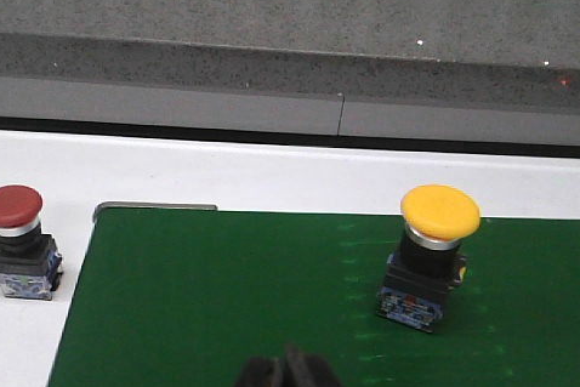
[INFO] which farther the red button at <7, 206> vs the yellow button at <439, 211>: the red button
[INFO] required jaw opening for the yellow button at <439, 211>: 3.8 cm
